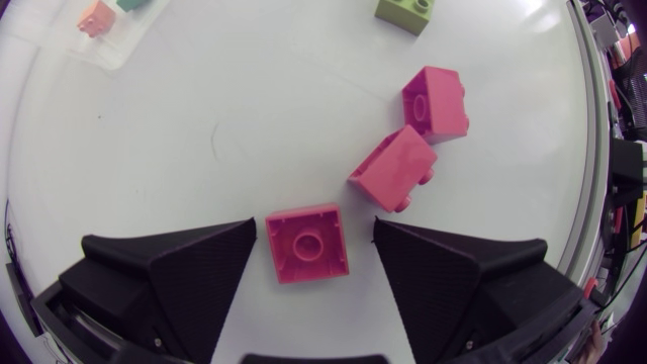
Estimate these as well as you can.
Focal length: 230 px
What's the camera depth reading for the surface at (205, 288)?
61 mm or so.
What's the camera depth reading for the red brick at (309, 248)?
That's 97 mm.
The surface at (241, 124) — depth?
I'd say 118 mm.
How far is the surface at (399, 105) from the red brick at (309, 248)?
They're about 87 mm apart.
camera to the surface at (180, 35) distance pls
The camera is 122 mm from the surface at (180, 35).
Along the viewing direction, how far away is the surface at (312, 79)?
Somewhere near 119 mm.
